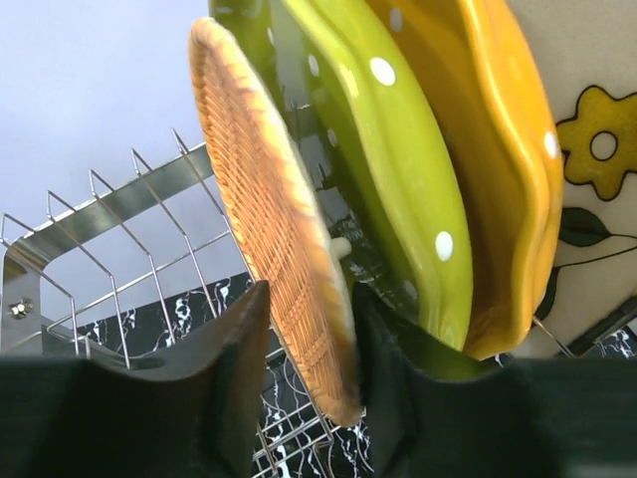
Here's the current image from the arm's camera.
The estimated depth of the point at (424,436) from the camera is 6.2 centimeters.
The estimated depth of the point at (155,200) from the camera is 28.6 centimeters.
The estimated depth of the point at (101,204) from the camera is 26.7 centimeters.
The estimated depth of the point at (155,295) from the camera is 65.5 centimeters.
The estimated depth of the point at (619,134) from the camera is 11.4 centimeters.
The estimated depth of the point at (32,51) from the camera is 33.1 centimeters.
